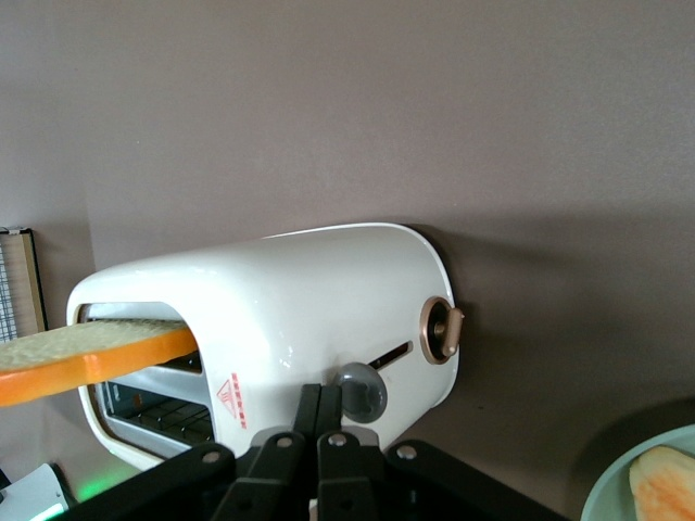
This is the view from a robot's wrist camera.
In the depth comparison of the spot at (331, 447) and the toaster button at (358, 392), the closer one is the spot at (331, 447).
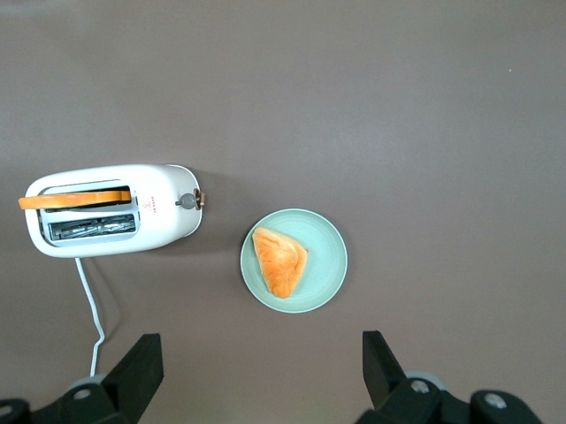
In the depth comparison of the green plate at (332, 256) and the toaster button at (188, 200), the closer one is the toaster button.
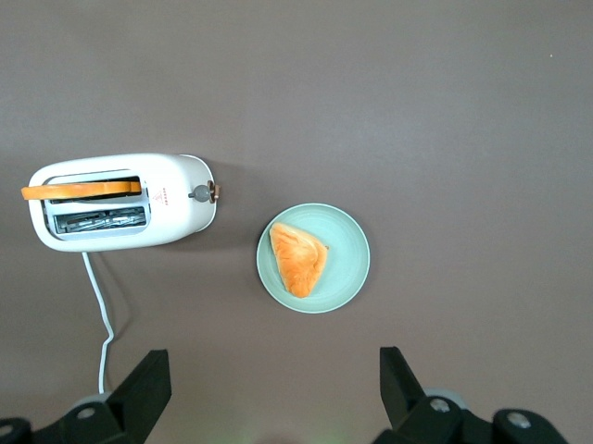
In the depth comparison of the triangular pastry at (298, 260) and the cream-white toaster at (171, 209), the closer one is the cream-white toaster.
